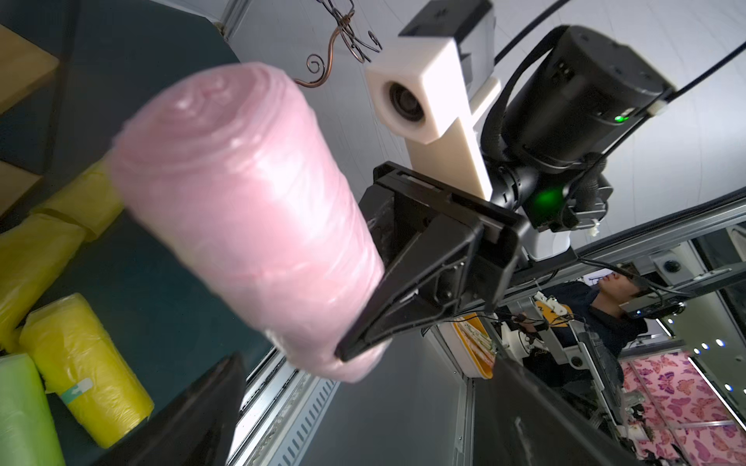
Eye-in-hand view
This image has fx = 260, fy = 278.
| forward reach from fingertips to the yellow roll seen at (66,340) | 11.4 cm. |
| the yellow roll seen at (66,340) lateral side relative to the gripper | Left. |
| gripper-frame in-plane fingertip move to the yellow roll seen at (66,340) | 29.1 cm left; 11.8 cm down. |
